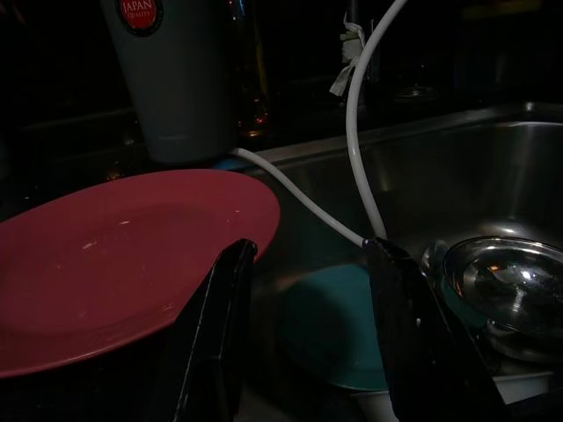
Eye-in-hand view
Could you estimate how far the pink plate at (123, 254) is from the camera?

It's about 257 mm away.

Given the teal plate at (339, 330) and the spot at (311, 272), return the one closer to the camera.

The teal plate at (339, 330) is closer.

How far away from the viewer does the spot at (149, 120) sit?

400 mm or so.

What is the direct line distance between the teal plate at (339, 330) and the pink plate at (123, 254)?

Roughly 289 mm.

Is the spot at (40, 267) more than 130 mm from where the picture was taken? Write 1 for yes and 0 for no.

1

Please report the distance between the lens and the spot at (330, 175).

It's roughly 489 mm from the lens.

Measure how far the spot at (311, 272) and the spot at (201, 175) are from each other.

Just about 273 mm.

How far would I have to move to get from the spot at (451, 149) to the spot at (330, 175) in a straight line?

Best guess: 183 mm.

